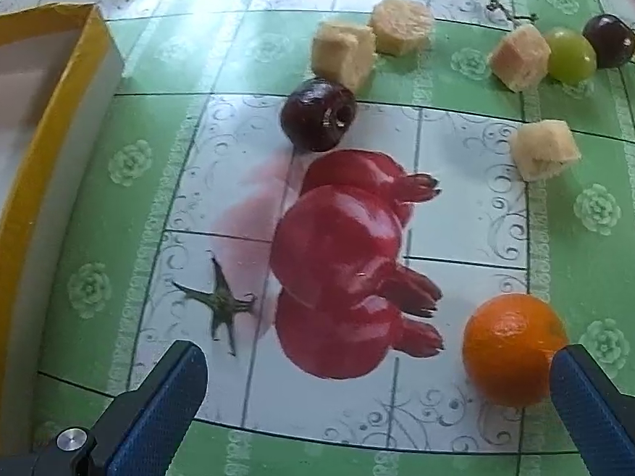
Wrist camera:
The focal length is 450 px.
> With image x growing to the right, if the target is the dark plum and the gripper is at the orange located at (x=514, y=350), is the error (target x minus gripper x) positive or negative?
Negative
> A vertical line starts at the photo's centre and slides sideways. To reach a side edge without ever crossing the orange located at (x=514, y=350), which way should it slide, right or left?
Left
